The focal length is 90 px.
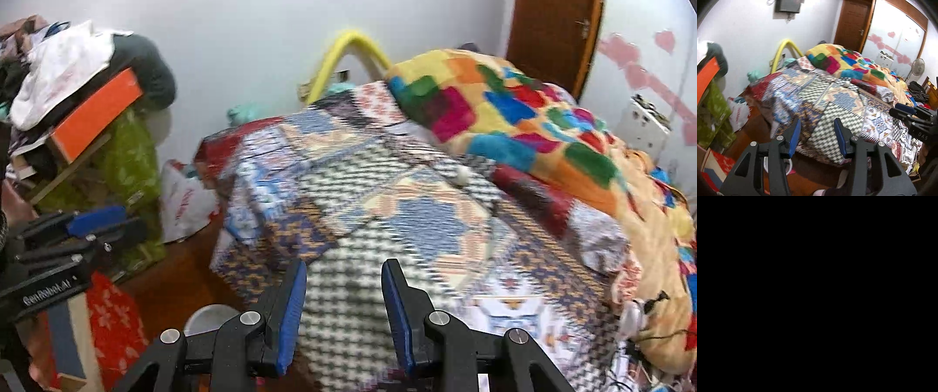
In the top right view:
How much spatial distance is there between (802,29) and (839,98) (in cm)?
147.3

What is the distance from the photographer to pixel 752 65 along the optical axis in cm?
85.0

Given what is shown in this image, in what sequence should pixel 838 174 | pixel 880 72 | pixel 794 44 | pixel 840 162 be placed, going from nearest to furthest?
pixel 840 162 < pixel 838 174 < pixel 880 72 < pixel 794 44

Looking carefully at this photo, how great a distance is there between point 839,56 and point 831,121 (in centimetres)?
67.5

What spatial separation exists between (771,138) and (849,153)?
0.43 m

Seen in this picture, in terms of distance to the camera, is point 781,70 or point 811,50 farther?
point 811,50

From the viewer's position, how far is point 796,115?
1.243ft

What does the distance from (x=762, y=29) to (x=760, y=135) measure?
3.716 feet

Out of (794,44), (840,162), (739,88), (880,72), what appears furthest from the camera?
(794,44)

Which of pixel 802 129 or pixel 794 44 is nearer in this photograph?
pixel 802 129

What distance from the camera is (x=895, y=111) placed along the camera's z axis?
129 millimetres

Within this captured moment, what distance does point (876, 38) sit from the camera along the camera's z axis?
1.48 metres

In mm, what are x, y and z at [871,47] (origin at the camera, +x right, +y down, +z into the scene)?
(1264, -1160, 1681)

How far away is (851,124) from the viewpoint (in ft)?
1.23

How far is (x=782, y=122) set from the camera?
380 mm

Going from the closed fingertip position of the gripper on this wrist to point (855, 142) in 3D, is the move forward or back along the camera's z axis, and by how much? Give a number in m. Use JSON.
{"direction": "back", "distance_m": 0.059}

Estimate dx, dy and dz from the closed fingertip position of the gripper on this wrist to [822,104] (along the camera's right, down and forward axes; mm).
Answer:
(24, -2, 310)

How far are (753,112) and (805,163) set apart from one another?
739 mm

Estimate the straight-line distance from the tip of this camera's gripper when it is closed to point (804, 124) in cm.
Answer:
28.1

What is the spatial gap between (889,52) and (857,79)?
1852mm

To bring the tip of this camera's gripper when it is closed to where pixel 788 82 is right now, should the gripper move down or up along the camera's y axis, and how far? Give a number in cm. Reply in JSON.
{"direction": "up", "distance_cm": 10.9}

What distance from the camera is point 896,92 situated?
0.56 meters

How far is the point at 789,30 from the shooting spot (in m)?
1.06

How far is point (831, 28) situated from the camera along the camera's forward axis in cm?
216.3

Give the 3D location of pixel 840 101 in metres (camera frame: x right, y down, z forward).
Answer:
(0.116, 0.025, 0.463)

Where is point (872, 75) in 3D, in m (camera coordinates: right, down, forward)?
(0.433, -0.166, 0.620)

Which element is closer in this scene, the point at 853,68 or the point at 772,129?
the point at 772,129
